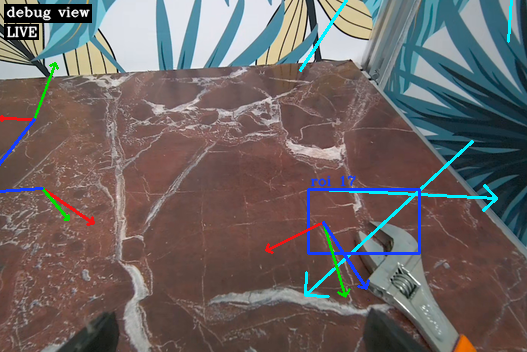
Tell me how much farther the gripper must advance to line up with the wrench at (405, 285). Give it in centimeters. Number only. 6.7
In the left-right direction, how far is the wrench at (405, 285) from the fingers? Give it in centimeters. 11.5 to the right
